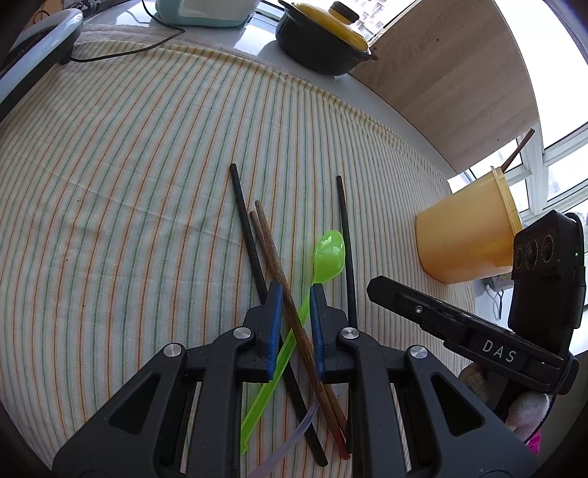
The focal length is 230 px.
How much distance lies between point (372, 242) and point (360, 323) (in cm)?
8.0

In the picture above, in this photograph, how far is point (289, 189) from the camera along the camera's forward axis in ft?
0.584

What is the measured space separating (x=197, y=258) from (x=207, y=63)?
0.658 ft

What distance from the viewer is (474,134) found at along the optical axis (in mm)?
461

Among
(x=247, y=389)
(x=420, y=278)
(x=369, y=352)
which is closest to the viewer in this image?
(x=369, y=352)

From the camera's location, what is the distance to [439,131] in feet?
1.589

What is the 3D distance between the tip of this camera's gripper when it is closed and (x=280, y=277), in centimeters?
1.7

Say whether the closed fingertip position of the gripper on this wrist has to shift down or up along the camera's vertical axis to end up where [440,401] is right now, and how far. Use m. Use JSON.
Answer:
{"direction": "down", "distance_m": 0.020}

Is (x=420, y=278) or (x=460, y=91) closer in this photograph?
(x=420, y=278)

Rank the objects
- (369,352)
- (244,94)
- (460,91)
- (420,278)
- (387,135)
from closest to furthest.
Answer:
(369,352)
(244,94)
(420,278)
(387,135)
(460,91)

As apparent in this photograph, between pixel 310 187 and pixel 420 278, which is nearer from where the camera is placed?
pixel 310 187

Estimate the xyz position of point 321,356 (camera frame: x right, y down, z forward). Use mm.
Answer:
(9, 43, 70)

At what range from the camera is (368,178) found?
0.246 metres

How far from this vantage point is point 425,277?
255 millimetres

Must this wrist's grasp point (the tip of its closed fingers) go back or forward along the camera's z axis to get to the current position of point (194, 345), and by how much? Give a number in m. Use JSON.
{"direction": "back", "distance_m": 0.024}

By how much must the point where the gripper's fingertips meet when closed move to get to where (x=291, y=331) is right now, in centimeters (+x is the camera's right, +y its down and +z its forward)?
(-0.2, 2.8, 0.3)

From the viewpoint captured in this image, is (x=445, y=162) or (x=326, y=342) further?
(x=445, y=162)

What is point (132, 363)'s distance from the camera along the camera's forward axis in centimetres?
8.2

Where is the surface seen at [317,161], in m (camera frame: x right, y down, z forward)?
(0.022, -0.067, 0.208)

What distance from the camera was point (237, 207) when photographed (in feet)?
0.488

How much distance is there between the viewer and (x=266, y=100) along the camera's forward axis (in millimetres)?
201

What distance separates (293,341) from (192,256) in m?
0.080

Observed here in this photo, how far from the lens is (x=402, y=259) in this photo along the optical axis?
0.235 metres

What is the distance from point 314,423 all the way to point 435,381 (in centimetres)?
12.0

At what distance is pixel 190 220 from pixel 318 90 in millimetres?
238

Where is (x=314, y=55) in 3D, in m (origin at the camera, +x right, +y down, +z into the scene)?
(0.029, -0.265, 0.263)

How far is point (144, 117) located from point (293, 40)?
257mm
